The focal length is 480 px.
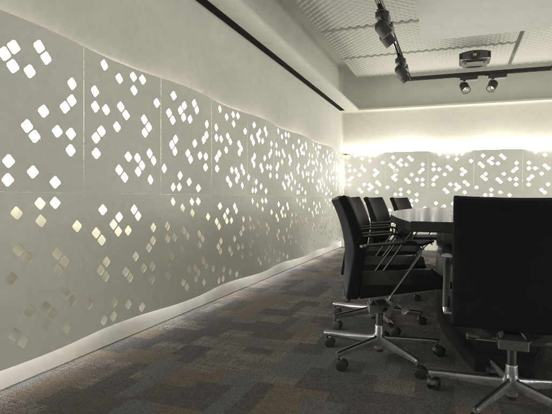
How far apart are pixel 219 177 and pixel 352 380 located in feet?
5.95

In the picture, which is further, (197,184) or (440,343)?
(197,184)

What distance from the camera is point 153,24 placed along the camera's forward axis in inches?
107

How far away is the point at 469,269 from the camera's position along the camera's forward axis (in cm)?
163

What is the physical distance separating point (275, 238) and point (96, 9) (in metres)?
2.62

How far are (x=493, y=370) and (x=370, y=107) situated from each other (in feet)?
18.4

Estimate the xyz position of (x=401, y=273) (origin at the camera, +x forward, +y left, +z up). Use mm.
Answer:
(2280, -600, -315)

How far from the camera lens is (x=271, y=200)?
434cm

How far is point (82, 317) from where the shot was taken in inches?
84.2

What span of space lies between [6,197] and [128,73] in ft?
3.12

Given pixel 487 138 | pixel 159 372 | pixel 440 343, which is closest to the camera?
pixel 159 372

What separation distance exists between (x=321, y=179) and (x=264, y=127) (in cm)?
193

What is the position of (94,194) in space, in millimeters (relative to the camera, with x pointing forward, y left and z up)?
(2188, 833, 56)

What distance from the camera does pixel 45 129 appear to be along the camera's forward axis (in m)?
1.93

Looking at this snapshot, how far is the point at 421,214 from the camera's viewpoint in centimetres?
261

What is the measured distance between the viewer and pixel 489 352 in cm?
205

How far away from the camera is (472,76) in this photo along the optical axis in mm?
5093

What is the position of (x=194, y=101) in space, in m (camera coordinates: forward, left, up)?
(3.14, 0.54, 0.69)

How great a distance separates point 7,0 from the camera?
1.83 meters

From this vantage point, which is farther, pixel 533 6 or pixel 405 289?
pixel 533 6

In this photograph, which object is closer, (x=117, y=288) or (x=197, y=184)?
(x=117, y=288)

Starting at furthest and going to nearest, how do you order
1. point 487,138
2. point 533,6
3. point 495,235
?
1. point 487,138
2. point 533,6
3. point 495,235

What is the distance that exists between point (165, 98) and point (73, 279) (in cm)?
116
